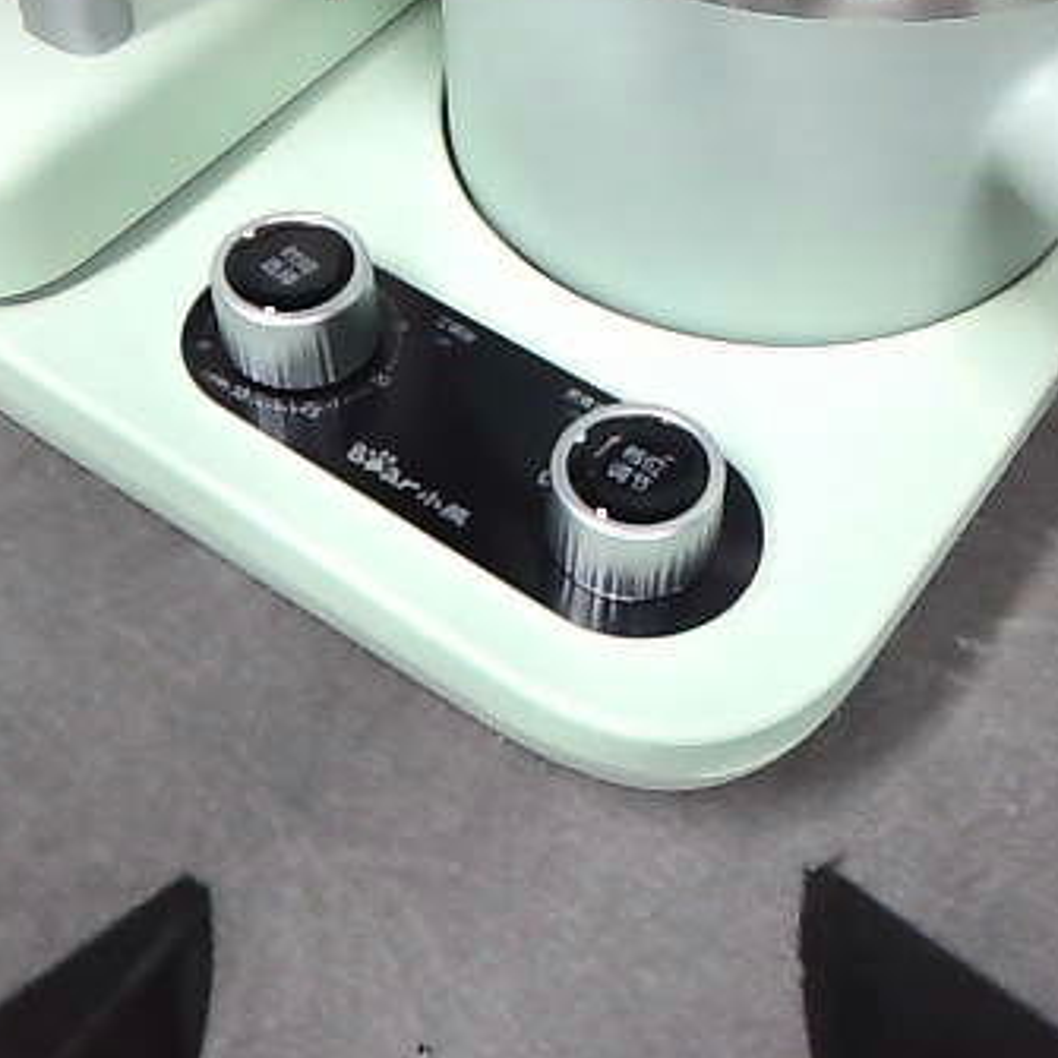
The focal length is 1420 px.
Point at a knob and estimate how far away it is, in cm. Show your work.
Position in the image: (639, 475)
Edge pixels: (637, 405), (637, 598)
Span in pixels = 598 - 405 = 193 px
True span ~ 3.7 cm
Distance from the camera = focal length * true span / span in pixels = 1420 * 3.7 / 193 = 27.2 cm
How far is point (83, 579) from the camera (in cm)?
33.9
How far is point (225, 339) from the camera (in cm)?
29.6
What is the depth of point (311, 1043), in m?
0.280
